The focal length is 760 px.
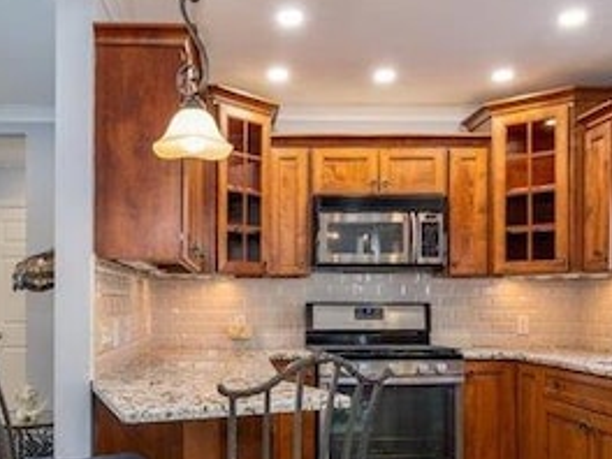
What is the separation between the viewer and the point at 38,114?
5.06 metres

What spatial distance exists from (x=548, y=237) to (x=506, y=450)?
1265mm

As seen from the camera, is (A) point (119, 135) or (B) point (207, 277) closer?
(A) point (119, 135)

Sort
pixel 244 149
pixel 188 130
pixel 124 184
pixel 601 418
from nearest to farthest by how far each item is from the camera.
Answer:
1. pixel 188 130
2. pixel 124 184
3. pixel 601 418
4. pixel 244 149

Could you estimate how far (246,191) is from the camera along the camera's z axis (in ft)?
15.1

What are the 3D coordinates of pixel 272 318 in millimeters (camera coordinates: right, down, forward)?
(-229, 592, 4935)

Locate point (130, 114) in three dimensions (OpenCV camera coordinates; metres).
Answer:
(-0.67, -0.43, 2.89)

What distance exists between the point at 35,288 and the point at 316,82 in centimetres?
200

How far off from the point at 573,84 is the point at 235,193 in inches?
82.6

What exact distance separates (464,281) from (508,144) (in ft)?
2.96

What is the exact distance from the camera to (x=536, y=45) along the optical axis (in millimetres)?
4087

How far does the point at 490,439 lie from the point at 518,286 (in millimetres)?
1190

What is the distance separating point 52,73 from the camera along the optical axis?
4.31m

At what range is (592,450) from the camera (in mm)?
3446

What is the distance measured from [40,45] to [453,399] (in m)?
2.89

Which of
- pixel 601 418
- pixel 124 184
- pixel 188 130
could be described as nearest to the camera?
pixel 188 130

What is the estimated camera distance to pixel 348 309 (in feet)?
16.2

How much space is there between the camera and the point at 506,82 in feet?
15.5

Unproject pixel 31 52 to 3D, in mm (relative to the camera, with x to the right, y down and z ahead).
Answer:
(-1438, -912, 3973)

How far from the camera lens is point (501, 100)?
4.83m

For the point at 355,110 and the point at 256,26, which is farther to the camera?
the point at 355,110

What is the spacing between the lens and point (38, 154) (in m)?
5.08

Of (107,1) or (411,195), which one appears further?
(411,195)
